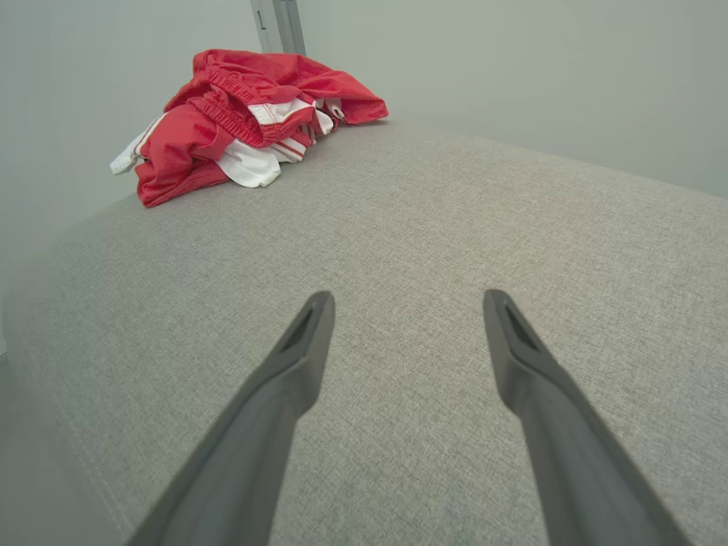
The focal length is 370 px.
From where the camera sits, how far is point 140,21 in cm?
66.5

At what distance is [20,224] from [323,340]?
0.772 meters

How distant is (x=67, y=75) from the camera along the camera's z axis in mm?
612

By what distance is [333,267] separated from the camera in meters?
0.283

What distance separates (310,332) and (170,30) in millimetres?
844

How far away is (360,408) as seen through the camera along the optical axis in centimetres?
20.1

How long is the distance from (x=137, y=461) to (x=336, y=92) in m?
0.439

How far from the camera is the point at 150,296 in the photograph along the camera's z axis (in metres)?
0.298

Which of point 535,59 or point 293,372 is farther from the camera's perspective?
point 535,59

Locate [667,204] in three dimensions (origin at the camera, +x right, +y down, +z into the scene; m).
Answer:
(0.268, -0.061, 0.305)

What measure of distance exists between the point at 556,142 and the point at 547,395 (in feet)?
2.349

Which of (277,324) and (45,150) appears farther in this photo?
(45,150)

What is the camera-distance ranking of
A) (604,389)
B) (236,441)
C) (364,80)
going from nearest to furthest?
(236,441)
(604,389)
(364,80)

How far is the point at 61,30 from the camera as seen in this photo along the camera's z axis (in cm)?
58.5

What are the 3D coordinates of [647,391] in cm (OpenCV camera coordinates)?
(14.5, 6.1, 17.8)

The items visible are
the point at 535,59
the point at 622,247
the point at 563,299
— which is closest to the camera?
the point at 563,299

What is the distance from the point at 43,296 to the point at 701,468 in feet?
1.530

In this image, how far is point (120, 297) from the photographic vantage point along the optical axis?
0.306m

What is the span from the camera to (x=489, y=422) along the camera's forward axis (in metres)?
0.182

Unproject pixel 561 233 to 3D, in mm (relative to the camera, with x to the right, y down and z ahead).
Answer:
(153, -31, 278)

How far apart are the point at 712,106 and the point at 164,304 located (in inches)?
28.41

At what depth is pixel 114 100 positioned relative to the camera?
0.676 m

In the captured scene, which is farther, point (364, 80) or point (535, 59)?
point (364, 80)
